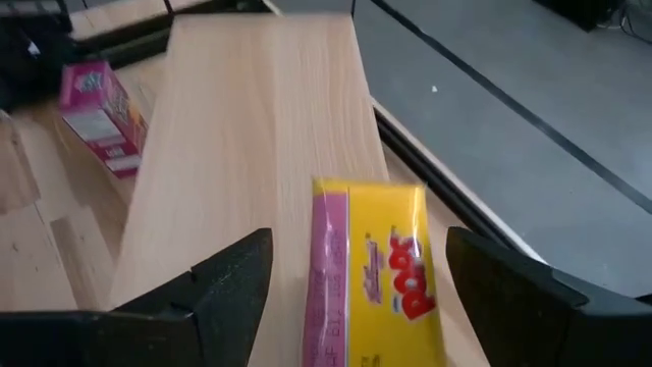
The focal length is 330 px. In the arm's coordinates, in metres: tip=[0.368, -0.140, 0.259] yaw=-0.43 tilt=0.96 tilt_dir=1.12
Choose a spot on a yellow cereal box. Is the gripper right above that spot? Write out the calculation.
Yellow cereal box: at (372, 327)
Spot straight below the gripper: (365, 239)
Error right in the picture ≈ 0.000 m
Error up in the picture ≈ -0.027 m
Picture right, in the arm's axes = (cos(yaw), sin(yaw)) = (cos(-0.43), sin(-0.43)) = (0.909, -0.417)
Picture up, in the arm's axes = (-sin(yaw), cos(yaw)) = (0.417, 0.909)
Move = error right * picture right + error up * picture up = 0.000 * (0.909, -0.417) + (-0.027) * (0.417, 0.909) = (-0.011, -0.025) m
Target = tip + move = (0.368, -0.140) + (-0.011, -0.025) = (0.357, -0.165) m
Length of the move = sqrt((-0.011)^2 + (-0.025)^2) = 0.027 m
Lined up (within 0.02 m)? 0.027 >= 0.02, so no
